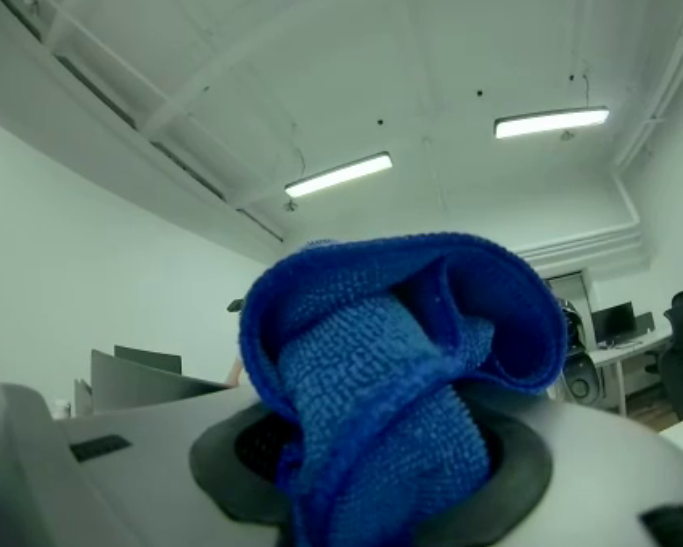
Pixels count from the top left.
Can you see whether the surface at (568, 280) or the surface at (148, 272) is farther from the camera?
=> The surface at (568, 280)
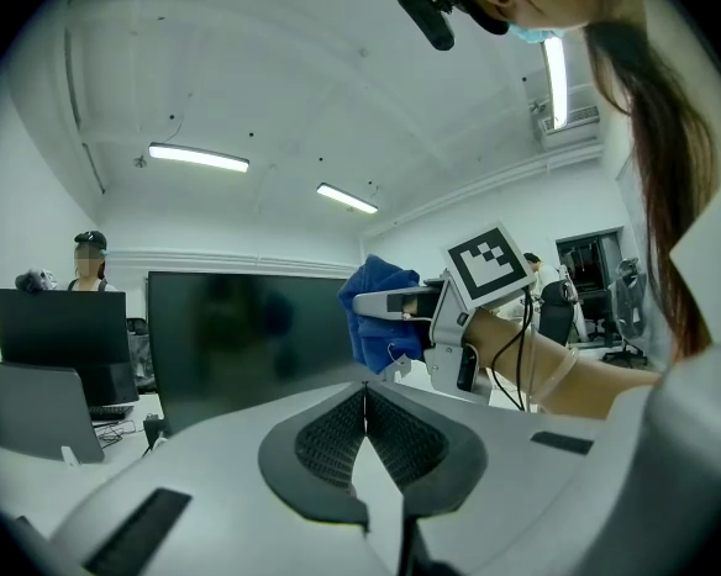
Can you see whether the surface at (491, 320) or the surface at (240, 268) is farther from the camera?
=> The surface at (240, 268)
